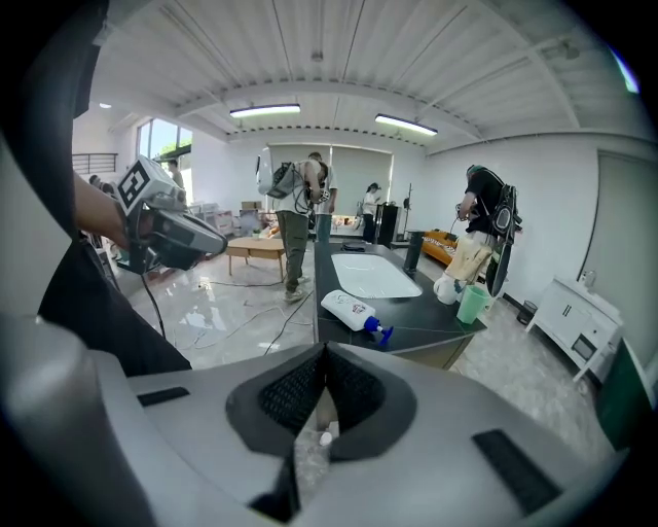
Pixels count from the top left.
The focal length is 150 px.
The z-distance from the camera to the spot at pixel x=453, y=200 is two hundred eighty-nine centimetres.
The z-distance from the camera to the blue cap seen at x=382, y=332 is twenty-nine centimetres.
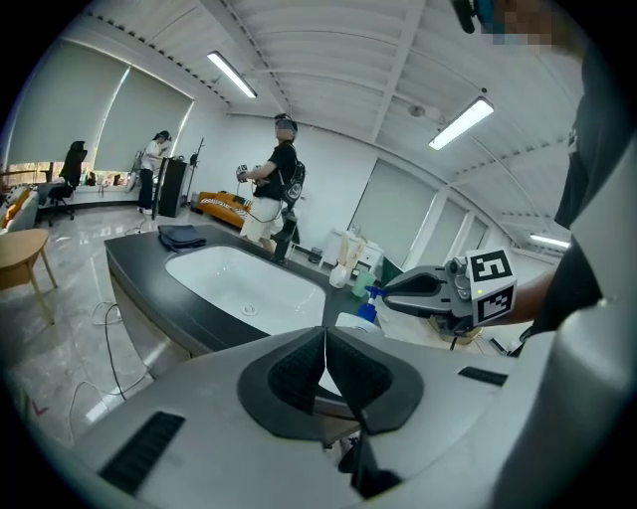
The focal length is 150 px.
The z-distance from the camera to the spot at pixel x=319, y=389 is eighteen centimetres.
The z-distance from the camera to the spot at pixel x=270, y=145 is two hundred ninety-six centimetres.
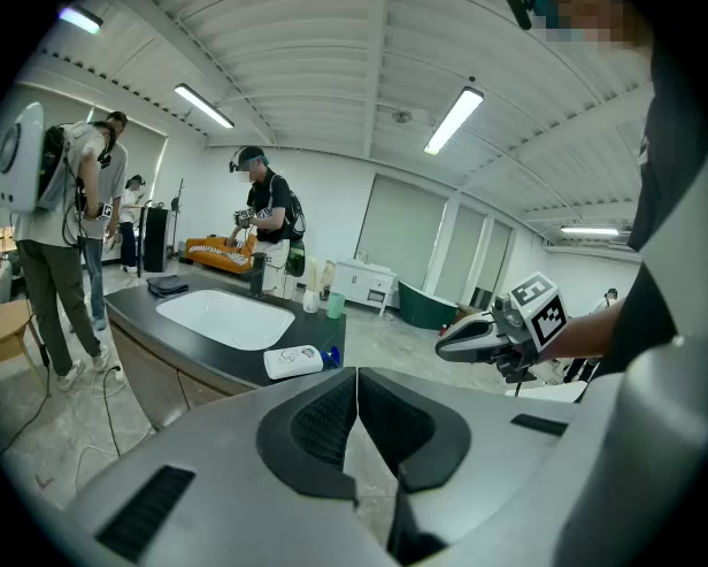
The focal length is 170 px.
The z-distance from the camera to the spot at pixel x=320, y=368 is thirty-five centimetres.
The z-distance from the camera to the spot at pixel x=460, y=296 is three hundred fifty-eight centimetres.
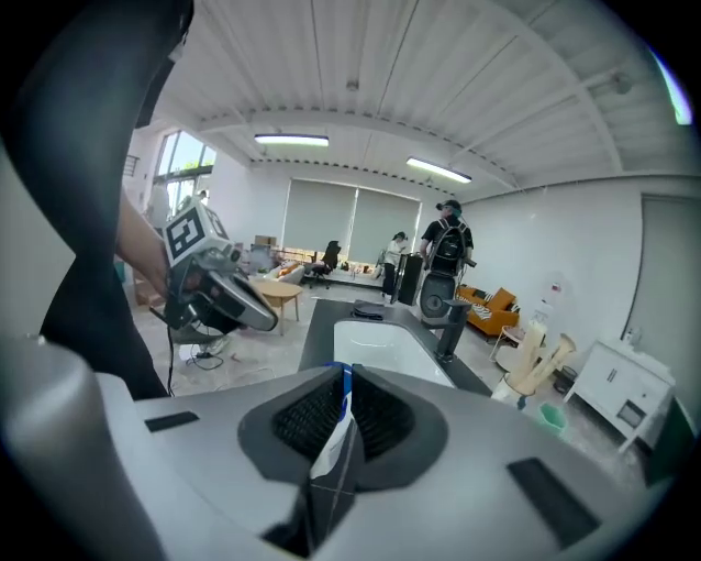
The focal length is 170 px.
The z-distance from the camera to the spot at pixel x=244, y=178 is three hundred forty centimetres.
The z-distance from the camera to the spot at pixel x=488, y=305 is two hundred sixty-four centimetres.
